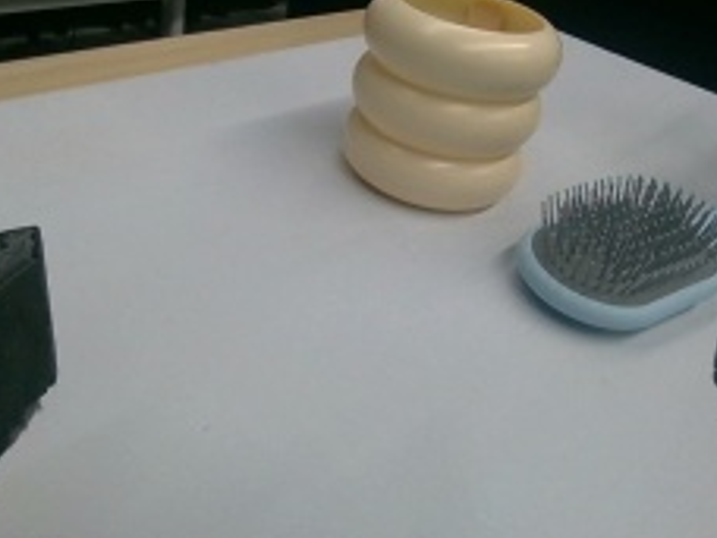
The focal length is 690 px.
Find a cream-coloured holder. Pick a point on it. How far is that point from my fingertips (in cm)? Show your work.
Where the fingertips would meet: pixel (382, 253), depth ≈ 11.4 cm
Cream-coloured holder: pixel (460, 61), depth ≈ 31.8 cm
Ahead = object depth - fingertip depth = 31.8 - 11.4 = 20.4 cm
Right of the fingertips ≈ 5.4 cm
Down from the fingertips ≈ -7.6 cm
Distance = sqrt(ahead^2 + right^2 + down^2) = sqrt(20.4^2 + 5.4^2 + (-7.6)^2) = 22.4 cm
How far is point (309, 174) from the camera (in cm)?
37.9
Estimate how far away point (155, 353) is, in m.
0.253
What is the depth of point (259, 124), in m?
0.418
